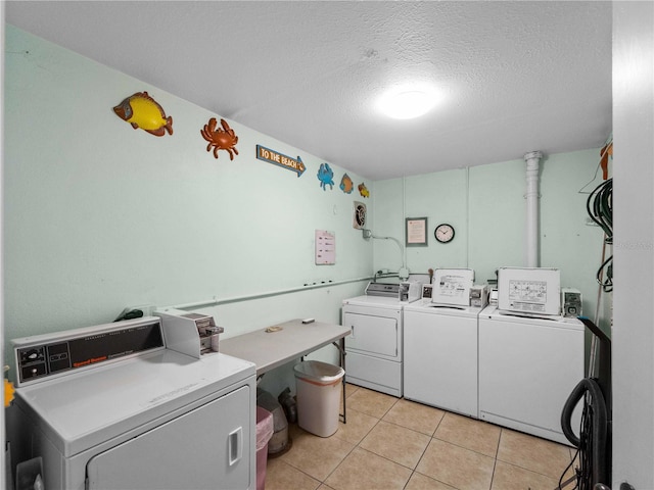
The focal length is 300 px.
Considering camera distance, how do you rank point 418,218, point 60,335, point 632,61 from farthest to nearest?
point 418,218
point 60,335
point 632,61

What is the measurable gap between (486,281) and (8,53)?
13.2 ft

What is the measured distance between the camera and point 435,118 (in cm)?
222

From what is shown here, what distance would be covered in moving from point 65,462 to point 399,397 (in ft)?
9.00

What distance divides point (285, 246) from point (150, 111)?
1.42 m

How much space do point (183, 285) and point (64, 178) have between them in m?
0.85

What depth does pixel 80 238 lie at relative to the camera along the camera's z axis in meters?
1.51

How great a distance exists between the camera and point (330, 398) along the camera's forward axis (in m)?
2.32

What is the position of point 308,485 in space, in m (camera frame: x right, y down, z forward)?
(-0.12, 1.52, 1.87)

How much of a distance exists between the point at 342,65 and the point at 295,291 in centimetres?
189

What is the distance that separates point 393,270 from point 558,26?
9.69 ft

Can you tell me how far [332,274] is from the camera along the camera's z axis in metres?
3.31

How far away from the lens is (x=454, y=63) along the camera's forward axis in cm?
157

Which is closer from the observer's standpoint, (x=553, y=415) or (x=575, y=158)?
(x=553, y=415)

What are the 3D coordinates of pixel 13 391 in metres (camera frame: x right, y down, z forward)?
(-1.16, 0.54, 1.09)

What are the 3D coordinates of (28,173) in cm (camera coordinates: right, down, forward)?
(-137, -33, 136)

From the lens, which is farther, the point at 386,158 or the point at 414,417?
the point at 386,158

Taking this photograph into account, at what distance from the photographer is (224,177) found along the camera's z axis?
2201mm

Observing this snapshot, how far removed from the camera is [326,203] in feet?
10.6

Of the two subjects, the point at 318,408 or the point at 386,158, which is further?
the point at 386,158

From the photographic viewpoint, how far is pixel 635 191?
1.80 feet

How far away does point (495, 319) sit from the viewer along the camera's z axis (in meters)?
2.54

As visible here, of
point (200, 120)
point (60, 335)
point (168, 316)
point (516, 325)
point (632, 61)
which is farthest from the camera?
point (516, 325)
